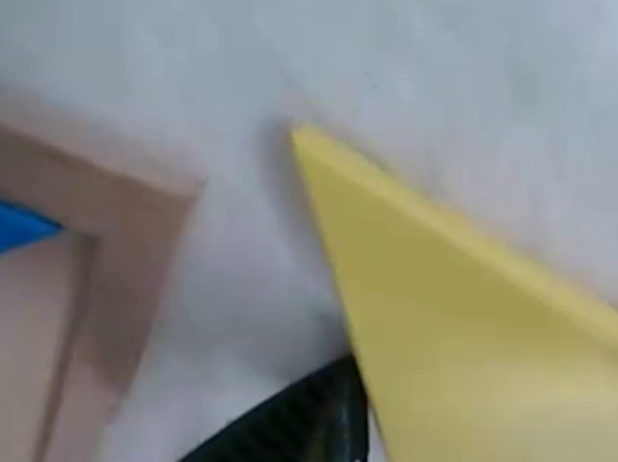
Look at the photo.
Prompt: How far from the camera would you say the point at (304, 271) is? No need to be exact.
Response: Roughly 107 millimeters

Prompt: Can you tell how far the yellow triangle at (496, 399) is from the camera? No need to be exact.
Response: Roughly 108 millimeters

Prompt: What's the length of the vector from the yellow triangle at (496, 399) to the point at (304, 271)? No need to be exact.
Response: Roughly 34 millimeters

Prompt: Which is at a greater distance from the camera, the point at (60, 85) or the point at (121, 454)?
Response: The point at (121, 454)

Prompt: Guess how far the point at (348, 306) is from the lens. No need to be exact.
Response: Roughly 106 millimeters

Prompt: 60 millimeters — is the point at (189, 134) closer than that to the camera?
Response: No

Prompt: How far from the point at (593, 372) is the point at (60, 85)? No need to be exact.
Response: Roughly 82 millimeters

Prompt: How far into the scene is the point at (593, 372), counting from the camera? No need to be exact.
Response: Roughly 104 millimeters

